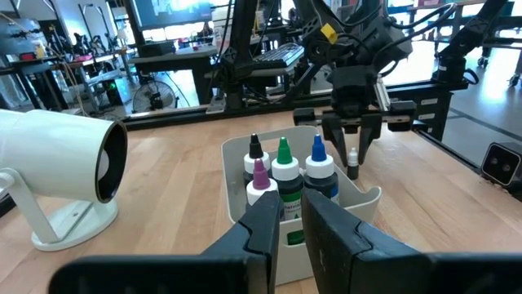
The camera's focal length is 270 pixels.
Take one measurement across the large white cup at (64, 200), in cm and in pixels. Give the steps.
Real size: about 16.8 cm
Edge pixels: (64, 113), (64, 248)
Apparent size = 248 - 113 = 135 px
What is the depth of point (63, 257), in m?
0.32
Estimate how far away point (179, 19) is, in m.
1.26
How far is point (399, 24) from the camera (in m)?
0.41
